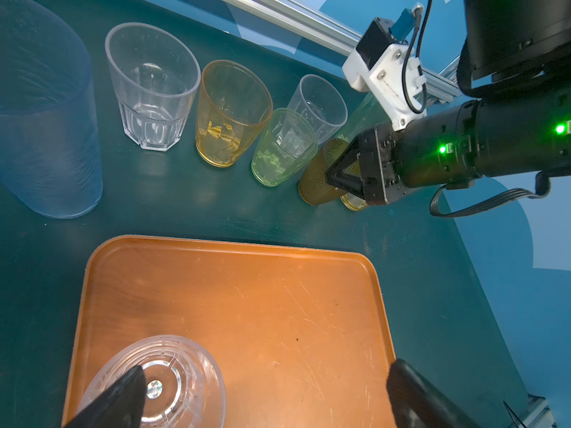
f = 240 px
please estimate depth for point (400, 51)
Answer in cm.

Roughly 21.9 cm.

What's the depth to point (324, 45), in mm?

It's about 481 mm away.

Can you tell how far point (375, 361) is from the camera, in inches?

Looks like 13.1 in.

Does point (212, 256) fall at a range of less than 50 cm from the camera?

yes

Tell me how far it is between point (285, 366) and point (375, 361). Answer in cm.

About 14.7 cm.

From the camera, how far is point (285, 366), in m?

The depth is 0.264 m.

